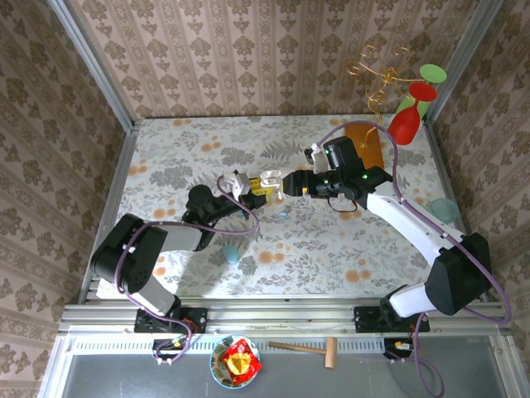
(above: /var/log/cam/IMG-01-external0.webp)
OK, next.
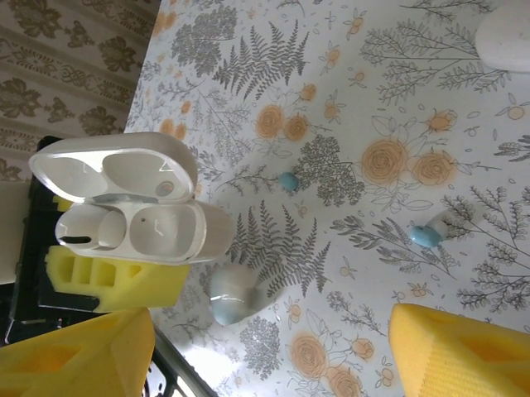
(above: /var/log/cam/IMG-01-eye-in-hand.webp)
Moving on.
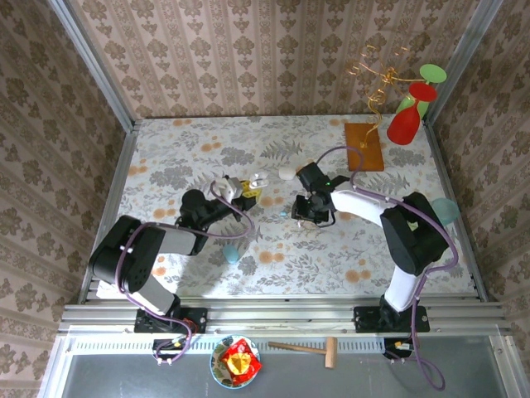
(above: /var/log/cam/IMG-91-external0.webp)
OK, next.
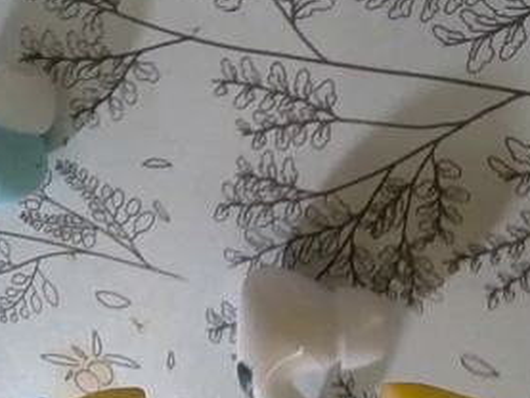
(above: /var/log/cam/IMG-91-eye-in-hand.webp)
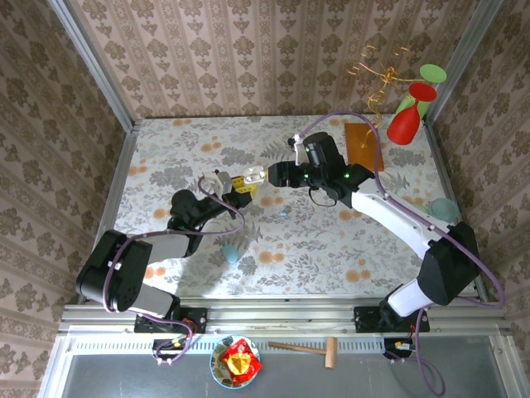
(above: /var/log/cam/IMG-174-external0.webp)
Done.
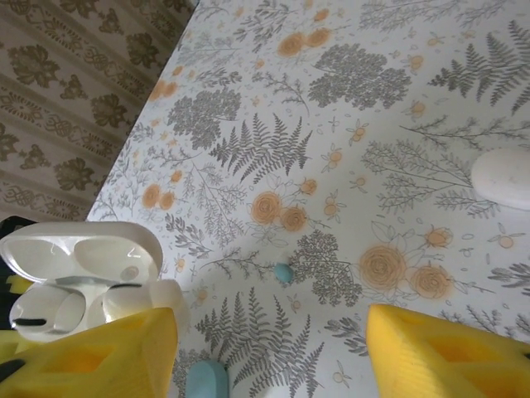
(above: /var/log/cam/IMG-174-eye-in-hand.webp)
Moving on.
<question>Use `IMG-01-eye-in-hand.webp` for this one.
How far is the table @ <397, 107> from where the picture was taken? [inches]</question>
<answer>11.1</answer>
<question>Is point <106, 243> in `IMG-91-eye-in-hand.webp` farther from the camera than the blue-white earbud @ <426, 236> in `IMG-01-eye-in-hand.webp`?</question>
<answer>No</answer>
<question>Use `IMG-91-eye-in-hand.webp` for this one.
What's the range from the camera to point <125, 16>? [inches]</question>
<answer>4.4</answer>
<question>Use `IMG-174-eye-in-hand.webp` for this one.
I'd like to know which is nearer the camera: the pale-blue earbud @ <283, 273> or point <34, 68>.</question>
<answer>pale-blue earbud @ <283, 273></answer>
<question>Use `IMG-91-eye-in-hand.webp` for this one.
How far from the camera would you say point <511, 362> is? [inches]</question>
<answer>4.5</answer>
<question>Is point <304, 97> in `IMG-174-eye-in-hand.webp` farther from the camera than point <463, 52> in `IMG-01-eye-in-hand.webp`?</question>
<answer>Yes</answer>
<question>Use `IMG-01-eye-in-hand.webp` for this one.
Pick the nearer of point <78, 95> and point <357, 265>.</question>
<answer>point <357, 265></answer>
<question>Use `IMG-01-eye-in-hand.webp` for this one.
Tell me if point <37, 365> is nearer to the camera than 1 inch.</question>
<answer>No</answer>
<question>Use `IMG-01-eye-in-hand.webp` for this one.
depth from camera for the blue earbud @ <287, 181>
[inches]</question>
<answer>13.2</answer>
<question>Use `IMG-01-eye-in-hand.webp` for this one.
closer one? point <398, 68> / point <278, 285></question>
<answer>point <398, 68></answer>
